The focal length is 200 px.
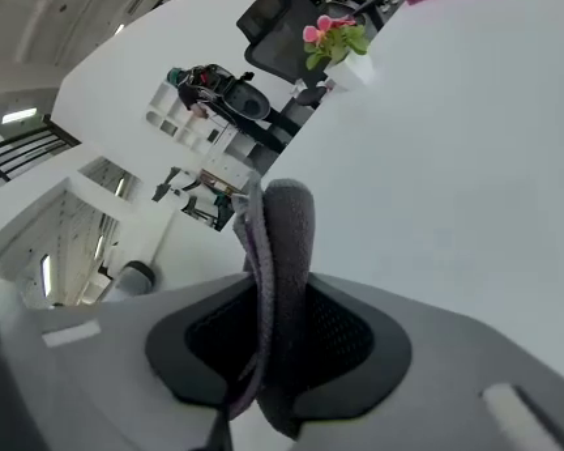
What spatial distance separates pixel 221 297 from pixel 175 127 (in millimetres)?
3317

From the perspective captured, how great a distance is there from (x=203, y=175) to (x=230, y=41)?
6.931 feet

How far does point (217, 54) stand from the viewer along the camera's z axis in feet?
7.018

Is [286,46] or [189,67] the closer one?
[286,46]

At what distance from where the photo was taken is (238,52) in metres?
2.206

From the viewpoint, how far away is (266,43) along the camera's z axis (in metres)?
0.759

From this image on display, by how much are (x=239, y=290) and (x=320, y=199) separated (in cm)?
22.2

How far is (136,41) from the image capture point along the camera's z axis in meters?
1.697

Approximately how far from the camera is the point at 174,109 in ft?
7.990

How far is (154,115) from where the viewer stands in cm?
238.1

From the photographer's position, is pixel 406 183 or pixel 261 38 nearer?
pixel 406 183

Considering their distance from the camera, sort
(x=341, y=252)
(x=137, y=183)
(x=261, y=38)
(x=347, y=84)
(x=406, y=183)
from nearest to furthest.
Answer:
1. (x=406, y=183)
2. (x=341, y=252)
3. (x=347, y=84)
4. (x=261, y=38)
5. (x=137, y=183)

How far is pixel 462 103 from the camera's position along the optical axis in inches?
5.44

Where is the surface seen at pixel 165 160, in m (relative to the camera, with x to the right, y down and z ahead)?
(-1.947, -1.000, 2.863)

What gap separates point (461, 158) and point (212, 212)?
8.500ft

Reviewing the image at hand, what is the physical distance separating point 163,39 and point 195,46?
0.507 meters

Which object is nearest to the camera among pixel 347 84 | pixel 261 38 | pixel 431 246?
pixel 431 246

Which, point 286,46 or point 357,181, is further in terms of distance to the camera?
point 286,46

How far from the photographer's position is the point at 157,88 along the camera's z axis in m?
2.190

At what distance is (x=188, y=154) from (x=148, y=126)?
804mm

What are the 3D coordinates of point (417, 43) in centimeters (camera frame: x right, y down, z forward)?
(24.1, -30.0, 20.7)

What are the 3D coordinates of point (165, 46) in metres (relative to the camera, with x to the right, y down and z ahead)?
(-1.769, -2.488, 1.870)

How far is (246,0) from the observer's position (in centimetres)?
174.2
